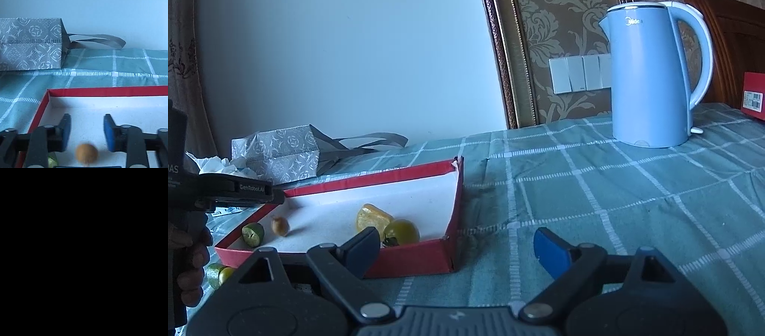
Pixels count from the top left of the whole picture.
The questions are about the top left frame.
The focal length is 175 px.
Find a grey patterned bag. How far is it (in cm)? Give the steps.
Location: (19, 44)
Edge pixels: (43, 18), (43, 69)
Size in the image = 69 - 18 = 51 px
Actual size ≈ 11.4 cm
Depth = focal length * actual size / size in the image = 175 * 11.4 / 51 = 39.1 cm
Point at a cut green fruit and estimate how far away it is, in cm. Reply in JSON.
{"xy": [53, 161], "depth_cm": 16.4}
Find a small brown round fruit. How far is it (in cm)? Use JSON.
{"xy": [86, 154], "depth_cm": 17.5}
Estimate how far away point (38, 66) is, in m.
0.39
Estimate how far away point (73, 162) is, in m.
0.19
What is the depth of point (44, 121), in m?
0.24
